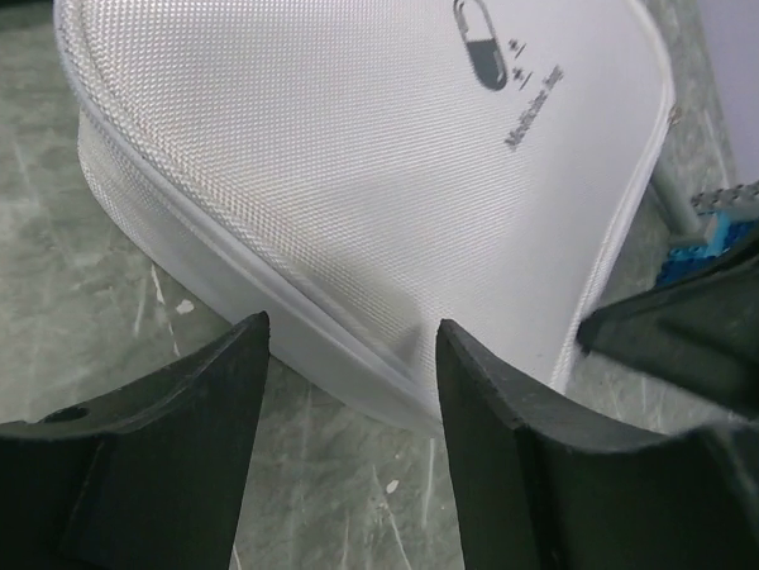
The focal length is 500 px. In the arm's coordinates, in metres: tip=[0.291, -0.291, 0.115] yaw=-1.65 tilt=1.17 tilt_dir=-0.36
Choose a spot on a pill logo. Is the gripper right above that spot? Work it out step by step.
Pill logo: at (472, 18)
Where the gripper would land: (343, 329)
Offset right in the picture ≈ 0.048 m
Offset up in the picture ≈ 0.123 m
Picture right, in the arm's axes = (cos(yaw), sin(yaw)) = (cos(-1.65), sin(-1.65)) = (-0.079, -0.997)
Picture up, in the arm's axes = (-sin(yaw), cos(yaw)) = (0.997, -0.079)
Move = offset right × picture right + offset up × picture up = 0.048 × (-0.079, -0.997) + 0.123 × (0.997, -0.079) = (0.119, -0.058) m
Target = tip + move = (0.291, -0.291) + (0.119, -0.058) = (0.410, -0.349) m
Distance to move = √(0.119² + (-0.058)²) = 0.132 m
Lined up (within 0.02 m)? 0.132 ≥ 0.02, so no
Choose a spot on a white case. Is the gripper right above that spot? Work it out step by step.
White case: at (313, 136)
Where the gripper would land: (343, 329)
Offset right in the picture ≈ -0.016 m
Offset up in the picture ≈ 0.057 m
Picture right, in the arm's axes = (cos(yaw), sin(yaw)) = (cos(-1.65), sin(-1.65)) = (-0.079, -0.997)
Picture up, in the arm's axes = (-sin(yaw), cos(yaw)) = (0.997, -0.079)
Move = offset right × picture right + offset up × picture up = -0.016 × (-0.079, -0.997) + 0.057 × (0.997, -0.079) = (0.058, 0.011) m
Target = tip + move = (0.291, -0.291) + (0.058, 0.011) = (0.349, -0.280) m
Distance to move = √(0.058² + 0.011²) = 0.059 m
Lined up (within 0.02 m)? 0.059 ≥ 0.02, so no
